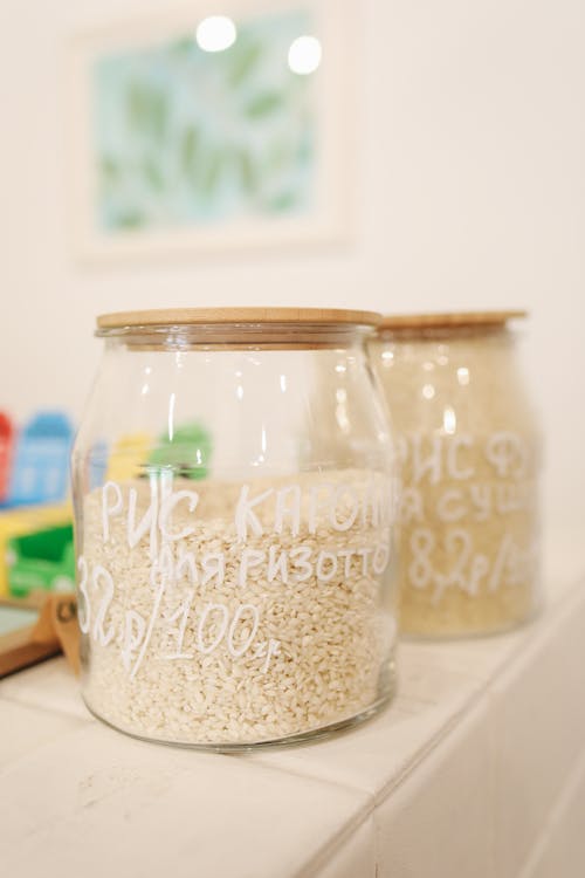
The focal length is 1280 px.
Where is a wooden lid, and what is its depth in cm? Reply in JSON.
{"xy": [238, 317], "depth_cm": 63.6}
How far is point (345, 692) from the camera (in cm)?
65.8
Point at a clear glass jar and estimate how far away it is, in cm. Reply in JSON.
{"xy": [234, 527], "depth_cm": 63.4}
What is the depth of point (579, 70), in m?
1.374
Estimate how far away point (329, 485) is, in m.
0.656
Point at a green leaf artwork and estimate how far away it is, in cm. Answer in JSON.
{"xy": [205, 130], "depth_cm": 165.8}
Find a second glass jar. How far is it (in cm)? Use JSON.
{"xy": [463, 471], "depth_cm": 78.5}
